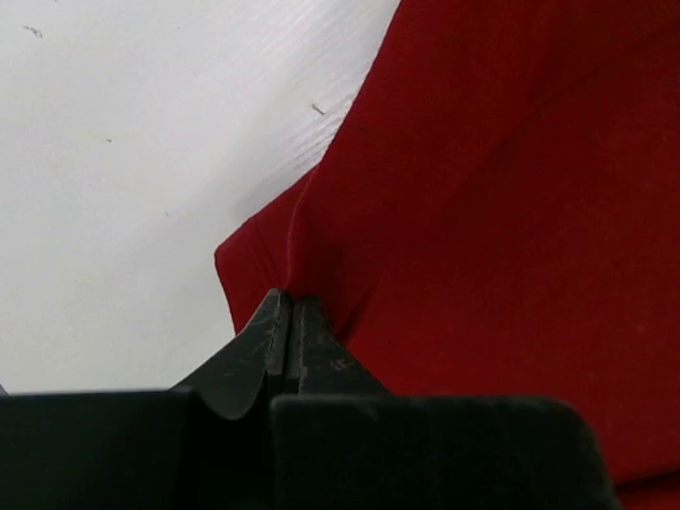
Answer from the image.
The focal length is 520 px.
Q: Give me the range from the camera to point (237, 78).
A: 0.219 m
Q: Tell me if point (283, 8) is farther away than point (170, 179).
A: no
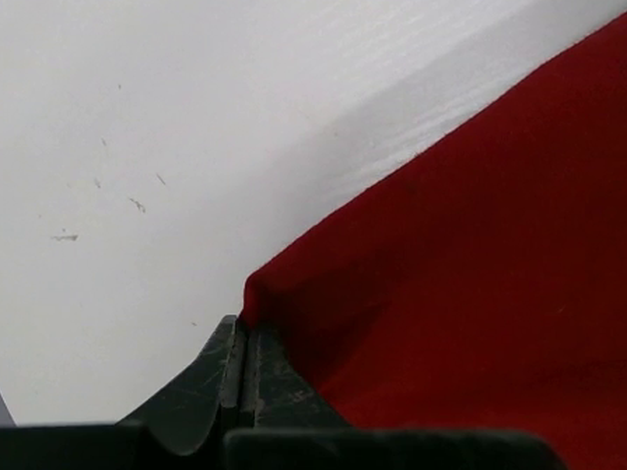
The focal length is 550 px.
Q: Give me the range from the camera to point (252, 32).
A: 0.209 m
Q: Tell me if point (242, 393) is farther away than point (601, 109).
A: no
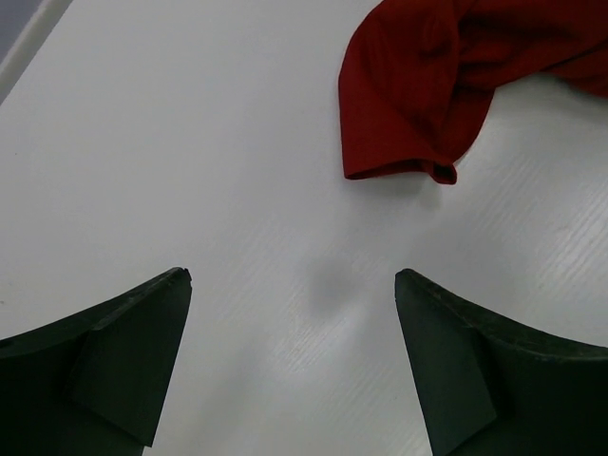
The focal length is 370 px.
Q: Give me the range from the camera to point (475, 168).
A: 0.265 m
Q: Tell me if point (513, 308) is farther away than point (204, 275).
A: no
